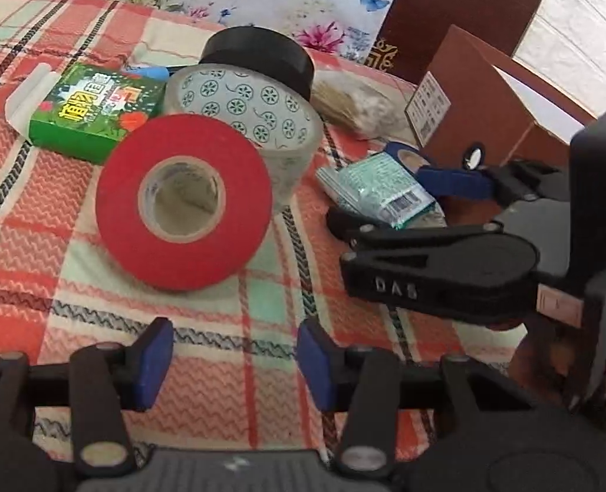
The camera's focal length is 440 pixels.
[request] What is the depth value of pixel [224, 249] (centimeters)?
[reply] about 17.0 centimeters
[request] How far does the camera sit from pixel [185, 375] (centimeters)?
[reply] about 15.2 centimeters
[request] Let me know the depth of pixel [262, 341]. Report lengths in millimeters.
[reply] about 178 millimeters
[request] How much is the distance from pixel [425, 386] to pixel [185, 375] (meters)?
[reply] about 0.092 meters
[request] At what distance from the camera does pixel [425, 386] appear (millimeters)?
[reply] about 95 millimeters
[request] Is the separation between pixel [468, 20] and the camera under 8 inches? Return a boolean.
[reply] false
